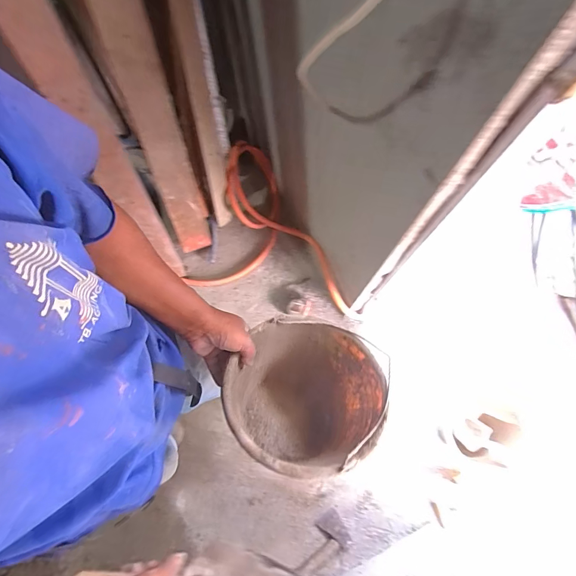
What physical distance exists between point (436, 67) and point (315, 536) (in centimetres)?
123.6

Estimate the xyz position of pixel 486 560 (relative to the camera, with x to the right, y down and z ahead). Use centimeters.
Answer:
(55.4, 76.2, 105.4)

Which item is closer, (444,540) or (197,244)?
(444,540)

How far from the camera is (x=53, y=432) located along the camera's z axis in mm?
250

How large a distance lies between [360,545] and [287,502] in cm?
25.5

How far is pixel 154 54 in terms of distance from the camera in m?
0.885

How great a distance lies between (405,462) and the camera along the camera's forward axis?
1274mm

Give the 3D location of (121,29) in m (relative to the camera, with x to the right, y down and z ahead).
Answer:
(-0.354, -0.550, 0.805)

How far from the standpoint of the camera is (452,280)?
1356 millimetres

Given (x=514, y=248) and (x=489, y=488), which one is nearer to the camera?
(x=489, y=488)

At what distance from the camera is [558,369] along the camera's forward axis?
4.309ft

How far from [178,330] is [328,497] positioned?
94.2 cm

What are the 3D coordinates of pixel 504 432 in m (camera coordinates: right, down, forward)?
(0.694, 0.463, 1.217)

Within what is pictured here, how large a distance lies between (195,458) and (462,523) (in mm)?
847

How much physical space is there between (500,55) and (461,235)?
0.986m

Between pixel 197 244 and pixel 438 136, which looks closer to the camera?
pixel 438 136

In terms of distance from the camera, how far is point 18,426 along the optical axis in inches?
8.67

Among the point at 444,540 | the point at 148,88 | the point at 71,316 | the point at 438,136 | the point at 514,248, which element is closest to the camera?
the point at 71,316

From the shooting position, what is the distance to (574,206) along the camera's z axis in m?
1.127

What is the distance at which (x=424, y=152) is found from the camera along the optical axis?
57.4cm

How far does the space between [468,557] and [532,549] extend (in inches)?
6.70

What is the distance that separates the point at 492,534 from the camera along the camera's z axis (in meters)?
1.090

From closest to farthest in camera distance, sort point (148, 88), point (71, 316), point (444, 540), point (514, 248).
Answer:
point (71, 316) → point (148, 88) → point (444, 540) → point (514, 248)
